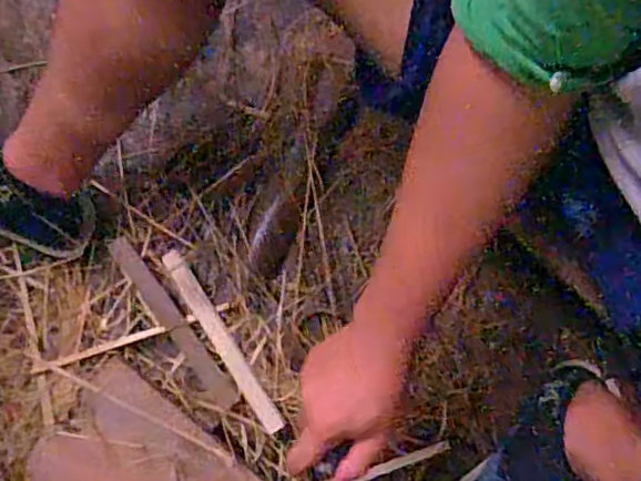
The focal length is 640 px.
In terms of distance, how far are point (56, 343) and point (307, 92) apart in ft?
1.278

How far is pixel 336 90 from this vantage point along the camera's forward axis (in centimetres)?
72.5

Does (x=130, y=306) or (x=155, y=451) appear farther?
(x=130, y=306)

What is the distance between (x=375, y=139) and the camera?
71.9cm

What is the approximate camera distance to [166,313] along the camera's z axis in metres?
0.674

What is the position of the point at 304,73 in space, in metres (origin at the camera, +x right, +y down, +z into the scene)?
(-0.018, -0.190, 0.730)

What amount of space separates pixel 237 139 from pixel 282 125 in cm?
5.3

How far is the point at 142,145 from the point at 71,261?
14.9 centimetres

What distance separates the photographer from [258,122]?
0.734 metres

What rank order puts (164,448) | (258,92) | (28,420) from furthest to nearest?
(258,92) → (28,420) → (164,448)

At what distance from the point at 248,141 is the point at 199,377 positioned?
267 mm

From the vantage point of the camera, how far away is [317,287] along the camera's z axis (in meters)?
0.690

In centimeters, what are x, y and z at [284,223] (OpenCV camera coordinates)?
(-4.0, -1.9, 71.3)

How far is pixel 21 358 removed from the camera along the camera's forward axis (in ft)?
2.239

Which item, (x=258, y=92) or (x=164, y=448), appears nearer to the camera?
(x=164, y=448)

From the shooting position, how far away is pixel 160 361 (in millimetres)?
675

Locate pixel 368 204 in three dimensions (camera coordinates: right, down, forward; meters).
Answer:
(0.054, -0.040, 0.716)

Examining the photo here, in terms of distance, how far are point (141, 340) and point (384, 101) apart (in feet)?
1.216

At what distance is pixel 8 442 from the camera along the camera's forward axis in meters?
0.662

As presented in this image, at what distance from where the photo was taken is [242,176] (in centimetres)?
72.3

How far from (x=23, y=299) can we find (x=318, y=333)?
1.063 feet

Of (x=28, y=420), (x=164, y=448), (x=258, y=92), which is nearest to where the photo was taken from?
(x=164, y=448)

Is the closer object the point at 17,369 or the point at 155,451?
the point at 155,451
